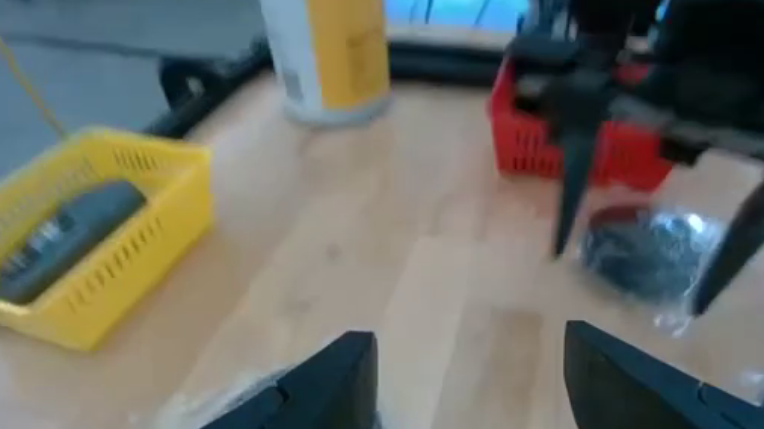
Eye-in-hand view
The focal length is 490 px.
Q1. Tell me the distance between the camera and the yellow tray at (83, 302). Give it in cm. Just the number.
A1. 26.8

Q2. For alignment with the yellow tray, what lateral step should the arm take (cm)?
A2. left by 19.8

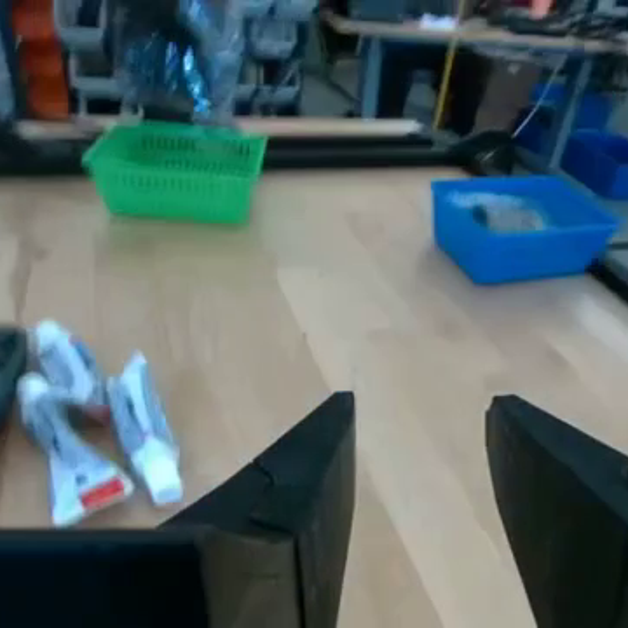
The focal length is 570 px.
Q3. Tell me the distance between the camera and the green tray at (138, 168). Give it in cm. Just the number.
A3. 48.2

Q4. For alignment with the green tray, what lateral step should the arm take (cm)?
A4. left by 20.3

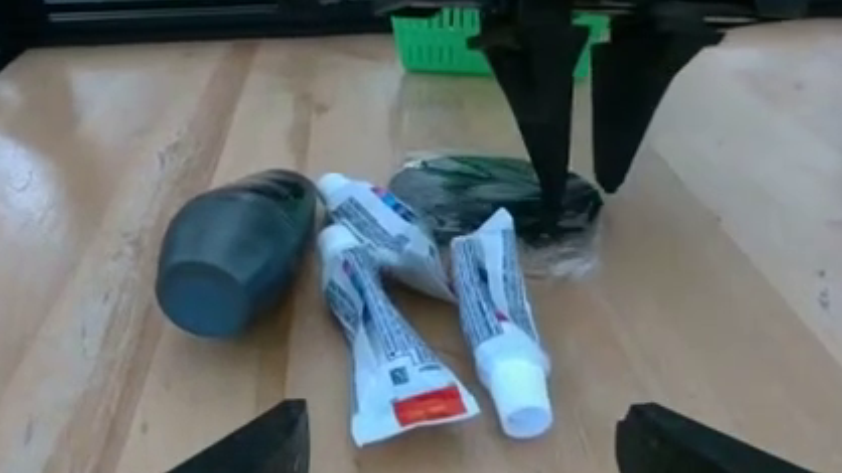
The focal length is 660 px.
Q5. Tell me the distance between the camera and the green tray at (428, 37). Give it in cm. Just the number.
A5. 42.1

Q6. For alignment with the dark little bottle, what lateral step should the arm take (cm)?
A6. left by 6.3

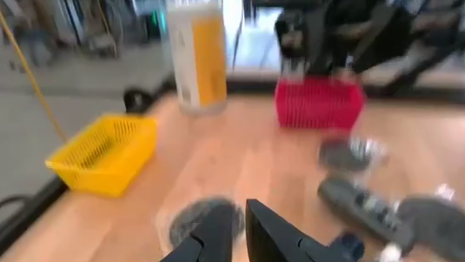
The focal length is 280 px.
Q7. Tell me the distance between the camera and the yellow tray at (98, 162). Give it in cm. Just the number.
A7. 48.4

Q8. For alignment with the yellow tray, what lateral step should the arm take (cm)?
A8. left by 20.3

